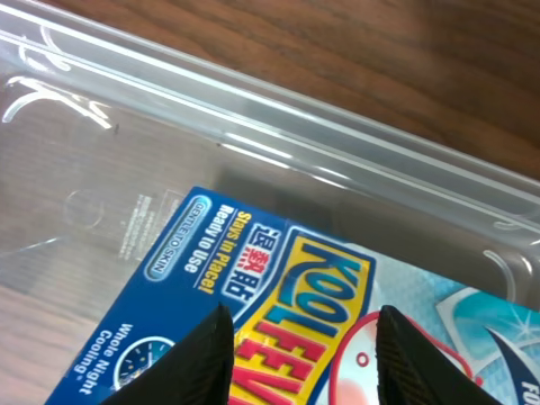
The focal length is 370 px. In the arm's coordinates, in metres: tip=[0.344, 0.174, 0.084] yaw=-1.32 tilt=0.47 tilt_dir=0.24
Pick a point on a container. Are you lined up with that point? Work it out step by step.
Container: at (101, 122)
Going straight down, the gripper lands at: (304, 290)
Gap right in the picture: about -0.107 m
Gap up in the picture: about 0.079 m
Picture right, in the arm's axes = (cos(yaw), sin(yaw)) = (cos(-1.32), sin(-1.32)) = (0.248, -0.969)
Picture up, in the arm's axes = (-sin(yaw), cos(yaw)) = (0.969, 0.248)
Move = gap right * picture right + gap up * picture up = -0.107 * (0.248, -0.969) + 0.079 * (0.969, 0.248) = (0.050, 0.123) m
Goal = tip + move = (0.344, 0.174) + (0.050, 0.123) = (0.394, 0.297) m
Length of the move = sqrt(0.050^2 + 0.123^2) = 0.133 m
Lined up (within 0.02 m)? 0.133 >= 0.02, so no
